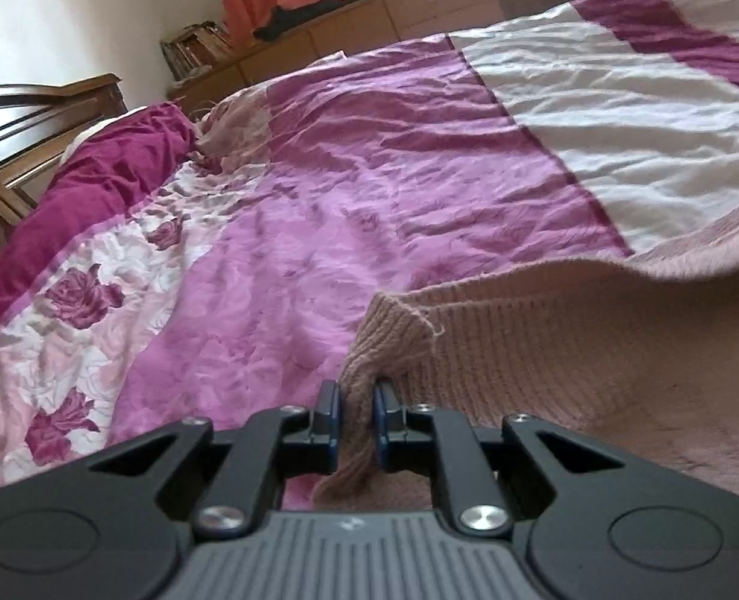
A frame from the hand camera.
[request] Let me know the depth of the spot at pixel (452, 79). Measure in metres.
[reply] approximately 0.652 m
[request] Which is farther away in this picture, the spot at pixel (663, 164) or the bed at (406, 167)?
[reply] the bed at (406, 167)
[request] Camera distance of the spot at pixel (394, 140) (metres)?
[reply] approximately 0.582 m
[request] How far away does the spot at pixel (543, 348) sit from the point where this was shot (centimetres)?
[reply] approximately 16.0 cm
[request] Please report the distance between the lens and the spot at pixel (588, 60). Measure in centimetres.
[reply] approximately 54.6 cm
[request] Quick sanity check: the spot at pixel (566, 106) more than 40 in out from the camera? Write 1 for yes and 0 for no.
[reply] 0
